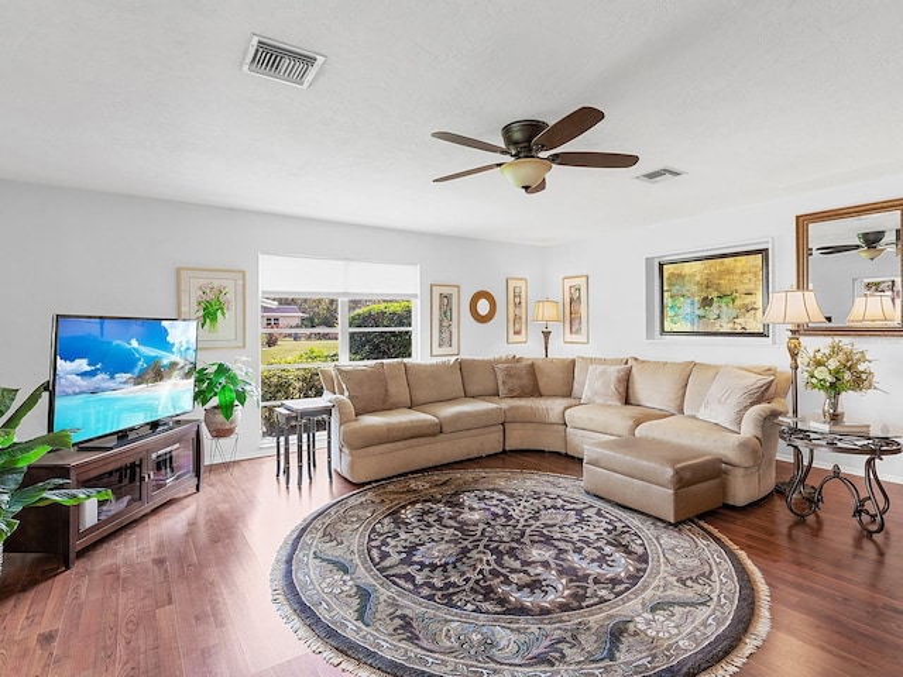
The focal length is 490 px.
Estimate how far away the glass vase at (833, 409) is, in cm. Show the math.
Endpoints: (833, 392), (833, 422)
Real size ≈ 20.2 cm
Apparent size = 422 − 392 = 30 px
Depth = focal length × real size / apparent size = 490 × 20.2 / 30 = 329.9 cm
